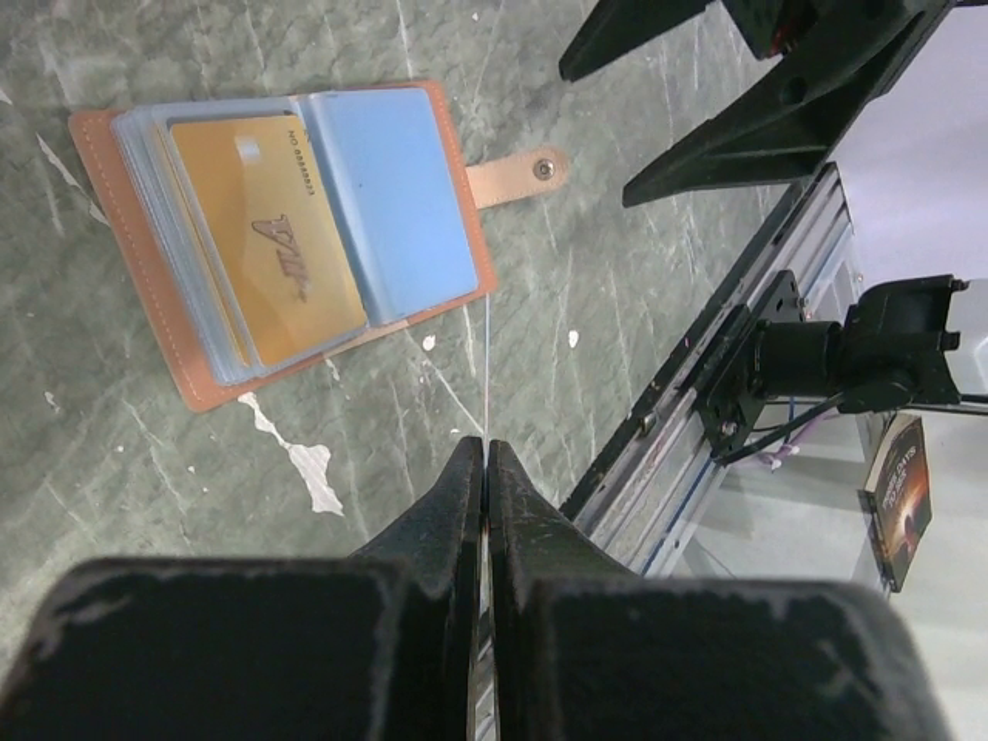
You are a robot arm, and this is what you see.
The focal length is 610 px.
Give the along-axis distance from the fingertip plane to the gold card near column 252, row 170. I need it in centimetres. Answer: 11.2 centimetres
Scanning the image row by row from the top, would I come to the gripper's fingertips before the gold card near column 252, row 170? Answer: no
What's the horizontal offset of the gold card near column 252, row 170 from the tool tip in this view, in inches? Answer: 3.5 inches left
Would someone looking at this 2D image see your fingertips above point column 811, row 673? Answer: yes
